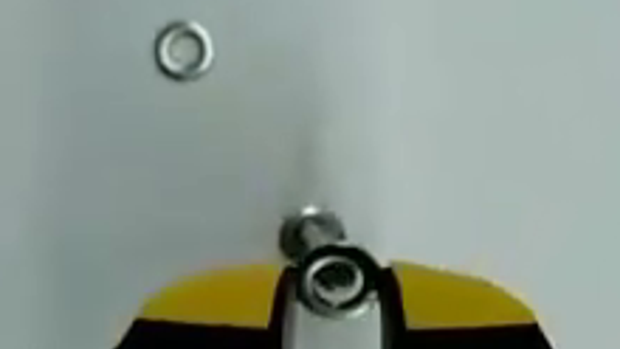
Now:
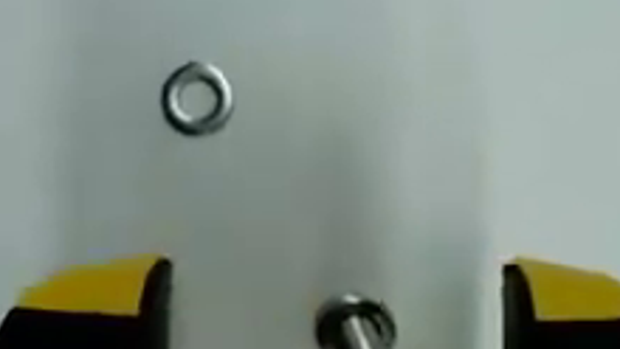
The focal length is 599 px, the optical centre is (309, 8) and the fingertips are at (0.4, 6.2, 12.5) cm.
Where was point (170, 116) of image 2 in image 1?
[160, 65]
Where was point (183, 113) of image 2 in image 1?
[172, 62]
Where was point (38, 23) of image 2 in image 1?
out of view
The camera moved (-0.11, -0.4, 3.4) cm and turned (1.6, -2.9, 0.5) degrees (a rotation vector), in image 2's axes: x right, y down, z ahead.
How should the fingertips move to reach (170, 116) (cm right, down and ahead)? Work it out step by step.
Same point in image 1: (160, 65)
Lens distortion: small
Corrected for the turn = (160, 65) rotated by (-1.6, 2.9, -0.5) degrees = (192, 82)
Shift in y = 82 − 116 = -34 px
Pixels from centre = 82 − 8 = 74 px
Depth = (focal length × move down − pixels from centre × move ahead) ÷ shift = (599 × (-0.4) − 74 × 3.4) ÷ (-34) = (-239.6 − 251.6) ÷ (-34) = -491.2 ÷ (-34) = 14.4 cm
Right of the camera ≈ -3.5 cm
Down from the camera ≈ 2.7 cm
From the fingertips = (right, down, depth) − fingertips = (-3.5, 2.7, 14.4) − (0.4, 6.2, 12.5) = (-3.9, -3.5, 1.9) cm
Would closing now pinch that exact spot? no
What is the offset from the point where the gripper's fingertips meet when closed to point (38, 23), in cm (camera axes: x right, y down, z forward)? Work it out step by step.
Same point in image 1: out of view, so can't triangulate
Depth by eye ≈ 16.0 cm
Right of the camera ≈ -7.8 cm
Down from the camera ≈ 0.5 cm
From the fingertips = (right, down, depth) − fingertips = (-7.8, 0.5, 16.0) − (0.4, 6.2, 12.5) = (-8.2, -5.7, 3.5) cm
Would closing now pinch that exact spot? no
